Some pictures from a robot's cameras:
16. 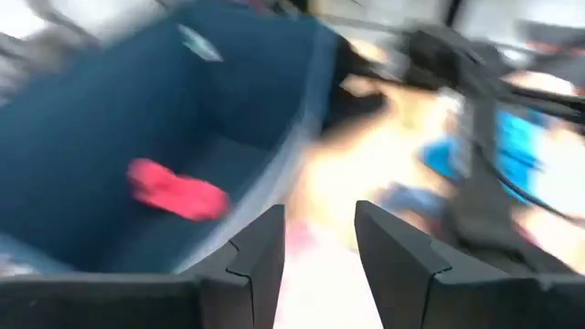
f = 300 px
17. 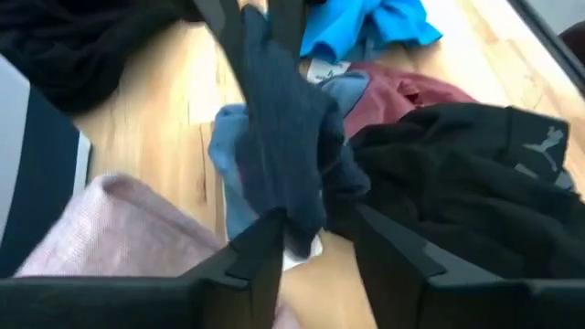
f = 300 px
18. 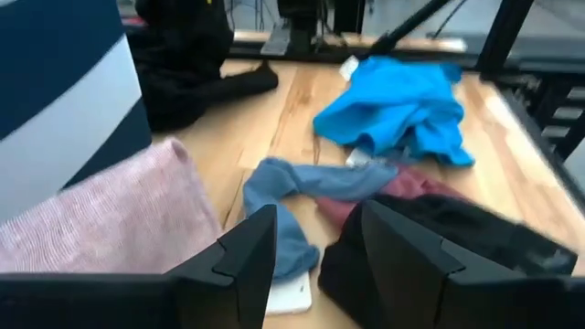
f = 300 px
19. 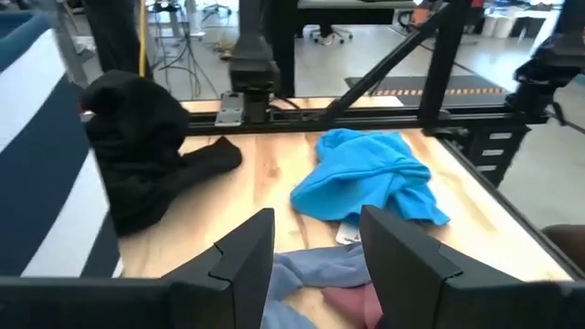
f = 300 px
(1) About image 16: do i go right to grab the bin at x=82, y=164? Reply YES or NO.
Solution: NO
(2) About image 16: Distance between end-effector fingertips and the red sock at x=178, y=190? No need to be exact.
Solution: Distance is 43 centimeters.
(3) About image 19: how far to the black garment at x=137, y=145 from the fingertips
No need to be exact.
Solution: It measures 38 centimeters.
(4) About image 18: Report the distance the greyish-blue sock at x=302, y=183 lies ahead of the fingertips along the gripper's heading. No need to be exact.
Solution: 21 centimeters or so.
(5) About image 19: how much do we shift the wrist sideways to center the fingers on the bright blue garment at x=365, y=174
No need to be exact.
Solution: It's 8 centimeters right.
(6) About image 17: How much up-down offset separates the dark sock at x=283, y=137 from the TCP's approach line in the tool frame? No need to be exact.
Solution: 3 centimeters up relative to the gripper axis.
